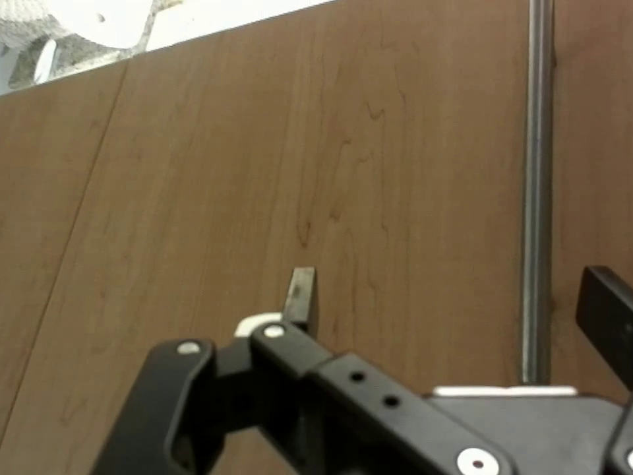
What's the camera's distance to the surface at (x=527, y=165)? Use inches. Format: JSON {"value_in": 8.0}
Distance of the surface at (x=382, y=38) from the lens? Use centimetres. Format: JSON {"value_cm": 30.5}
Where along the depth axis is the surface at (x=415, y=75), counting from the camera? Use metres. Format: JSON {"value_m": 0.280}
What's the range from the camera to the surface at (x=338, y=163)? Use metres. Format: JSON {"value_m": 0.289}
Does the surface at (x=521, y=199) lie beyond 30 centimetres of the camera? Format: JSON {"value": false}
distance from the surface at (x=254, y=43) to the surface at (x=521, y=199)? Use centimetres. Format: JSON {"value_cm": 24.9}
